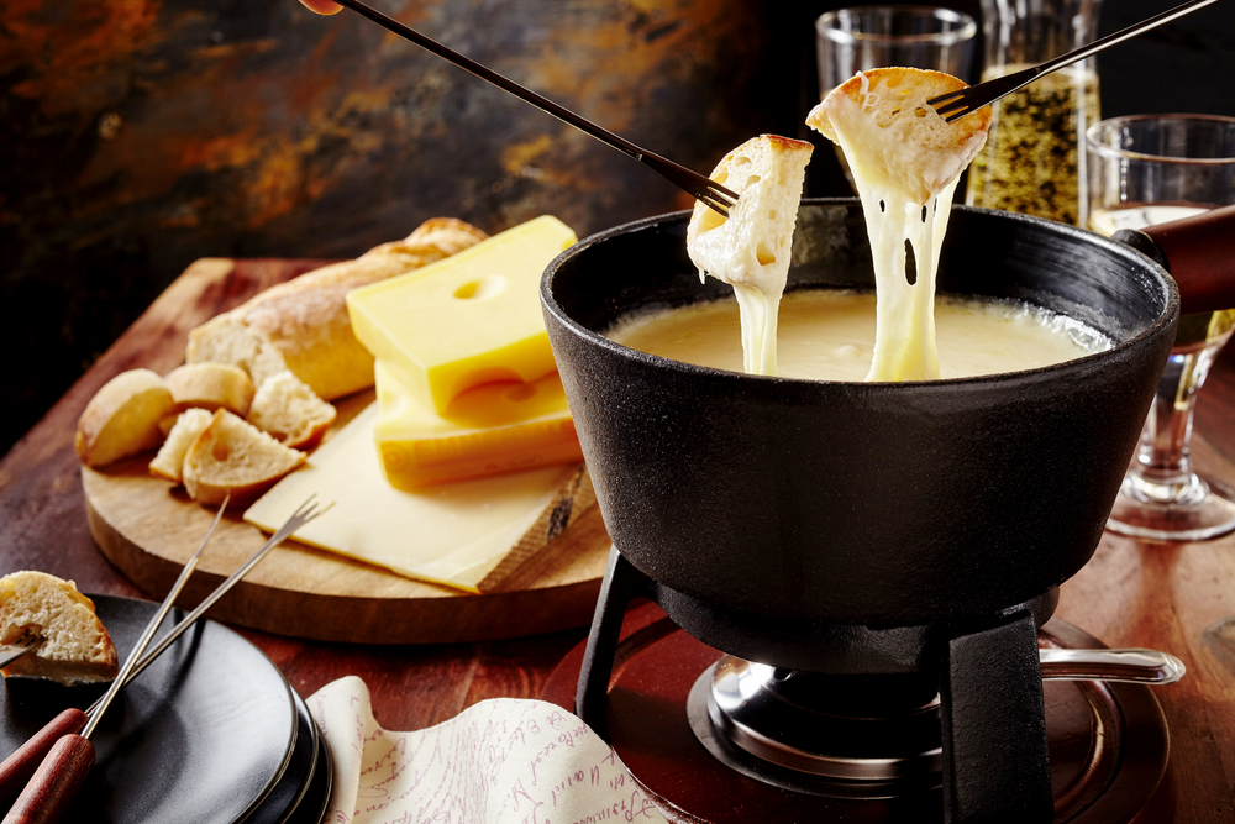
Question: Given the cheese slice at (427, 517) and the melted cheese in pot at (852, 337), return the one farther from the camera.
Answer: cheese slice

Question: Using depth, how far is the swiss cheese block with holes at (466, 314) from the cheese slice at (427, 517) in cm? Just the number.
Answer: 12.2

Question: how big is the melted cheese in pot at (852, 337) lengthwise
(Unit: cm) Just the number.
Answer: 16.8

